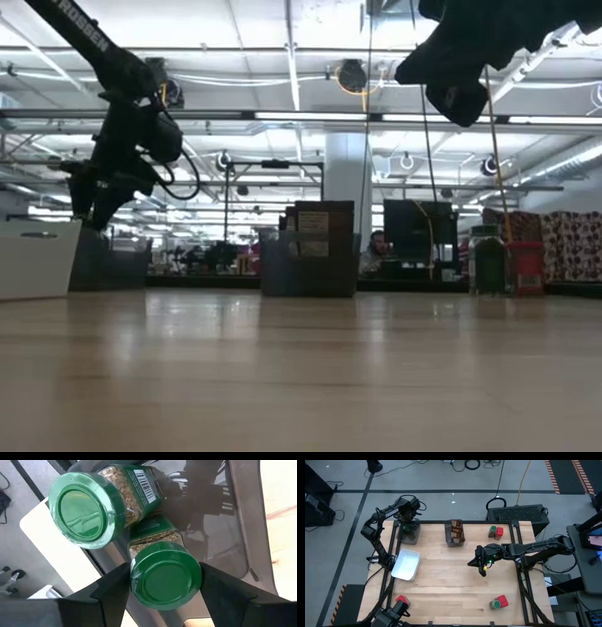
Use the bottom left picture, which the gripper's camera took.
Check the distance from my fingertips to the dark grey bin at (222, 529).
4.2in.
